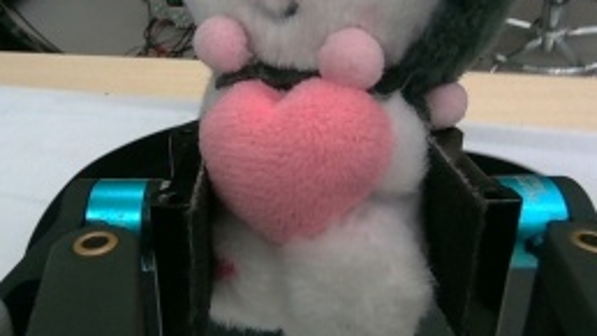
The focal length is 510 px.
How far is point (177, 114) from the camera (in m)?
0.38
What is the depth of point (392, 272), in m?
0.08
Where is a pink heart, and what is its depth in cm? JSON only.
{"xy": [297, 144], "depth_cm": 7.5}
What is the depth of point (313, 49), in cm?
8.0
